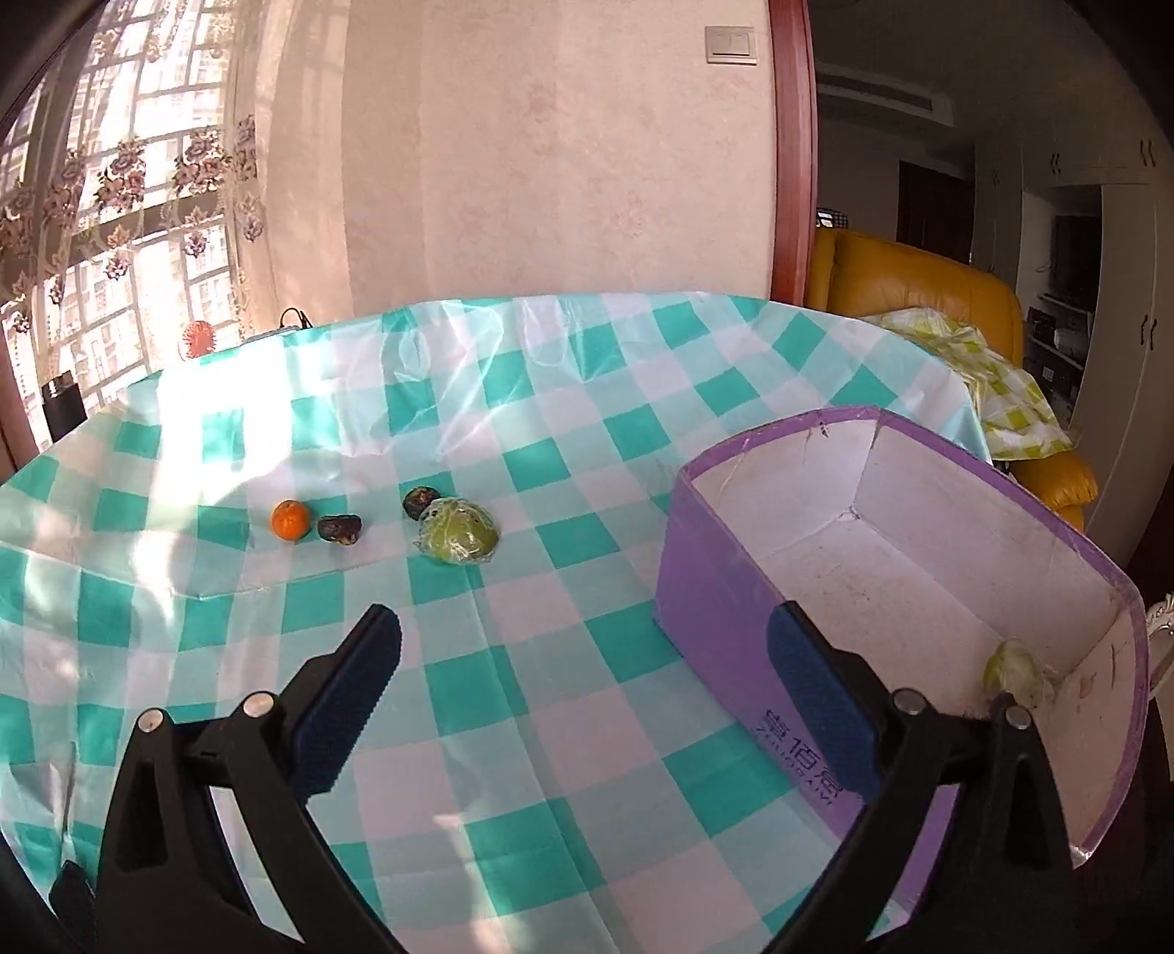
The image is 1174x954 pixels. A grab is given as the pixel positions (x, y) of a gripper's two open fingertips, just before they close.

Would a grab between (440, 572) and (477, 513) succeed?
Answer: Yes

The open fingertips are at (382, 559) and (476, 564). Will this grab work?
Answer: No

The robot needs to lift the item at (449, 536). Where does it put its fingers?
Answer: [[416, 526], [498, 558]]

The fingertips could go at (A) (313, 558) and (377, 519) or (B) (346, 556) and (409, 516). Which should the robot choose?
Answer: A

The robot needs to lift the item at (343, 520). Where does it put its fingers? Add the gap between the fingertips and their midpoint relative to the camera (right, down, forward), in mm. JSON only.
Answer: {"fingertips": [[305, 549], [383, 526]], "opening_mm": 78, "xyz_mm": [-214, 50, 359]}

